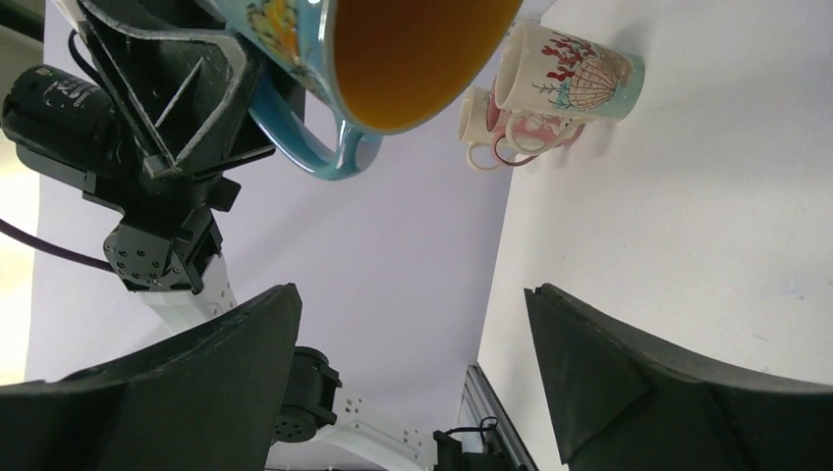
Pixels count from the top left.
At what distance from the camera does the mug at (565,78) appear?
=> Roughly 0.430 m
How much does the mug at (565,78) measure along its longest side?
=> Roughly 0.153 m
